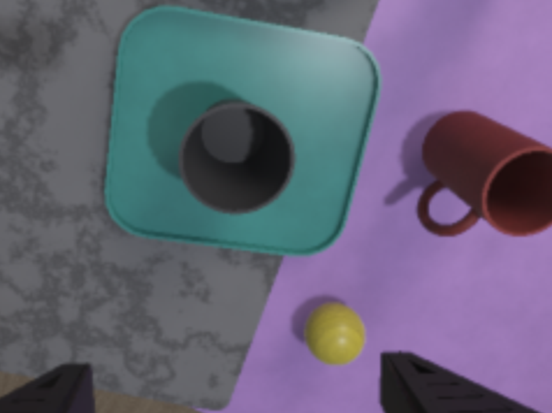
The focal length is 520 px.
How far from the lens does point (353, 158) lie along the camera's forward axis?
46.7 centimetres

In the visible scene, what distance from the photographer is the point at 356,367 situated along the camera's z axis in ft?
1.860

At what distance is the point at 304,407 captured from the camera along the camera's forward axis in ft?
1.904

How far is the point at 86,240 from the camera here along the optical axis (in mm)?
469

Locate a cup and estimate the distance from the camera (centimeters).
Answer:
[237,156], 44.8 centimeters

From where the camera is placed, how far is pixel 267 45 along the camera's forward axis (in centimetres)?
41.7

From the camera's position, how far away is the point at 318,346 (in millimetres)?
487

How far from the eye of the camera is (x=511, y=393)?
60.7cm

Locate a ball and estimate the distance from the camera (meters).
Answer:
(335, 335), 0.481 meters

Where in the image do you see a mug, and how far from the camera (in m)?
(513,191), 0.439 m

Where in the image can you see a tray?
(256,68)

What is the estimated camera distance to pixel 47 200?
0.450 m
